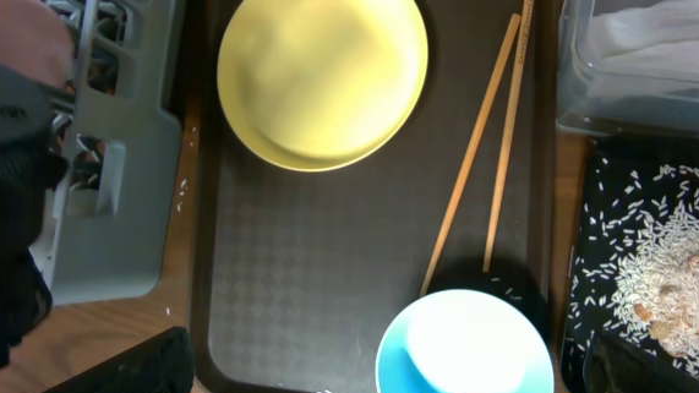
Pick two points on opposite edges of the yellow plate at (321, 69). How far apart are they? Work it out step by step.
Real size ≈ 17.9 cm
Opposite edges: (218, 85), (421, 85)
Apparent size = 421 - 218 = 203 px
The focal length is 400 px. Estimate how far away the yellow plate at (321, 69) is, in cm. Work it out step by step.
Distance = focal length × real size / apparent size = 400 × 17.9 / 203 = 35.3 cm
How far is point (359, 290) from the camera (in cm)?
33.4
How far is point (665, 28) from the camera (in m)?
0.285
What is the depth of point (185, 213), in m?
0.372
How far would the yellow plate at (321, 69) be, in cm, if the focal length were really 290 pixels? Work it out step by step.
Distance = focal length × real size / apparent size = 290 × 17.9 / 203 = 25.6 cm
